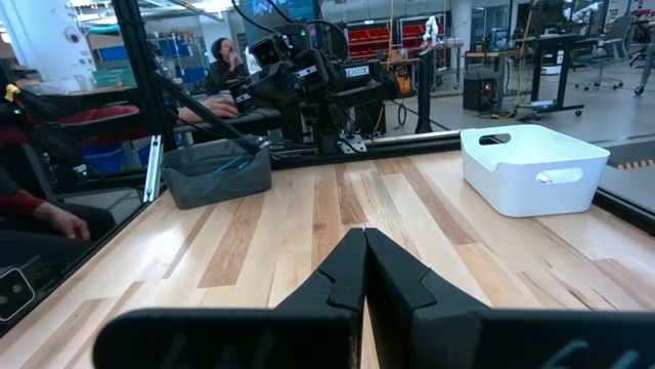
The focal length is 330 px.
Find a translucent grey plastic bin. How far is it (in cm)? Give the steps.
Pixel: (201, 186)
Opposite edges: (165, 182), (269, 159)
Size in pixels = √((269 − 165)² + (182 − 159)²) = 107 px
Physical size ≈ 18.5 cm
Depth = focal length × physical size ÷ size in pixels = 330 × 18.5 ÷ 107 = 57.1 cm
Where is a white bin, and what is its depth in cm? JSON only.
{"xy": [533, 174], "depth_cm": 42.4}
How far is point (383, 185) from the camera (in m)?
0.611
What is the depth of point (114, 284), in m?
0.398
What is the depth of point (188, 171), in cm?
70.9
